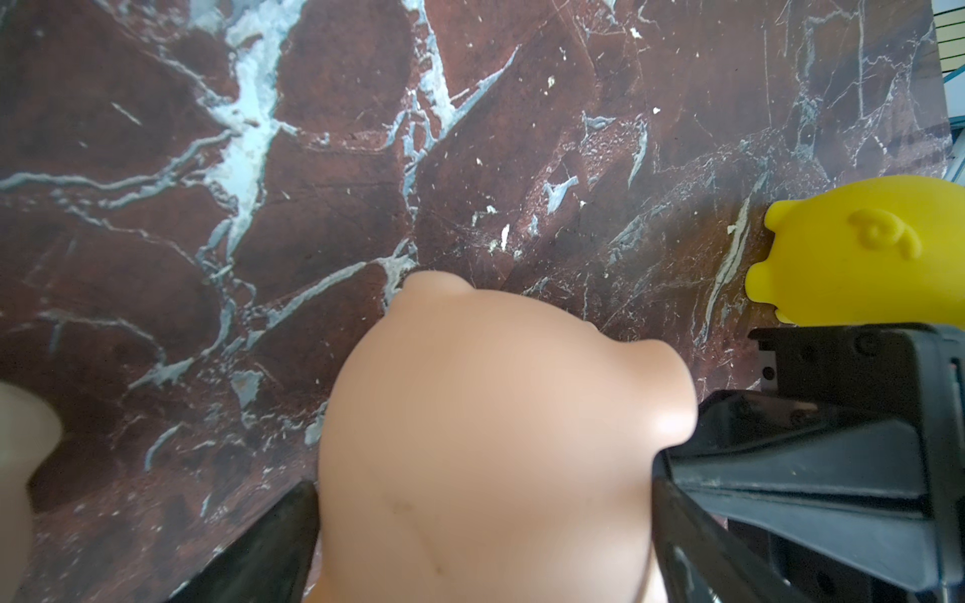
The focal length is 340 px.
the yellow piggy bank at (861, 251) alignment move from the gripper's centerline: right by 214 mm; up by 25 mm
the yellow piggy bank at (861, 251) z distance from camera: 190 mm
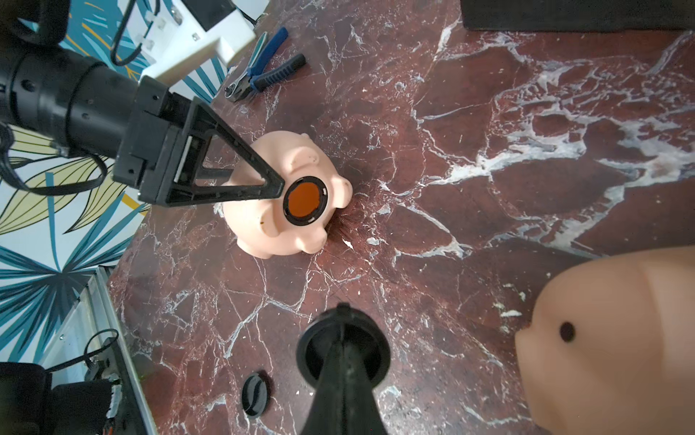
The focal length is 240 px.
the held disc at (314, 352) alignment move from the gripper's centerline: left by 11 mm; up by 1 mm
the held disc at (314, 352) z distance from camera: 94 mm
